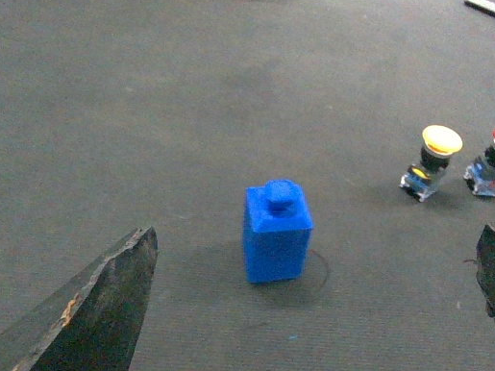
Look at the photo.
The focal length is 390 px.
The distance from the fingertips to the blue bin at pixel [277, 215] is 19 cm.
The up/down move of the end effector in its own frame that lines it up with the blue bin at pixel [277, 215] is 11 cm down.
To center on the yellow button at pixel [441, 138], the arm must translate right.
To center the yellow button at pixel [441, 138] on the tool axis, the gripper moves 15 cm to the right and 11 cm down.
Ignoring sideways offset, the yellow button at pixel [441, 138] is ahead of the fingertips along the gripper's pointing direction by 27 cm.
